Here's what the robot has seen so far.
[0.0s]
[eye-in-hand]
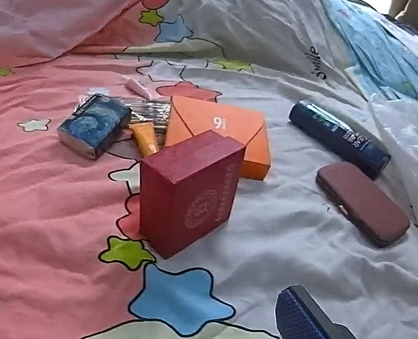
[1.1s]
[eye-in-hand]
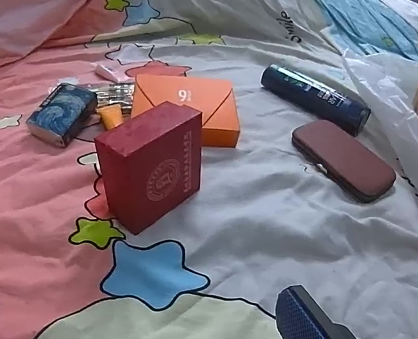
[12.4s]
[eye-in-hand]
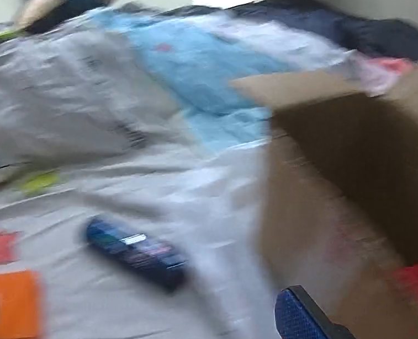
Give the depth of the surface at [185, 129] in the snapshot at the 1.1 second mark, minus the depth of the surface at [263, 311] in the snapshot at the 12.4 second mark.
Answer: -6.5 cm.
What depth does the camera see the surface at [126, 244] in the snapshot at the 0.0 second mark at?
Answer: 23.0 cm.
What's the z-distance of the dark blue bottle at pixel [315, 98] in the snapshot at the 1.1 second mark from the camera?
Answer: 36.6 cm.
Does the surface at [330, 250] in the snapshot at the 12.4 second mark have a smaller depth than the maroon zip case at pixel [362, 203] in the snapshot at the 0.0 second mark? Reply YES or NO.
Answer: YES.
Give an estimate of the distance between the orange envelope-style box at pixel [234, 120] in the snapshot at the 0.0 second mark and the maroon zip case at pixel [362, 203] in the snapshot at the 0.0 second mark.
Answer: 15.0 cm.
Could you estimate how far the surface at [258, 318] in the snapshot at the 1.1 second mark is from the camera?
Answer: 19.7 cm.
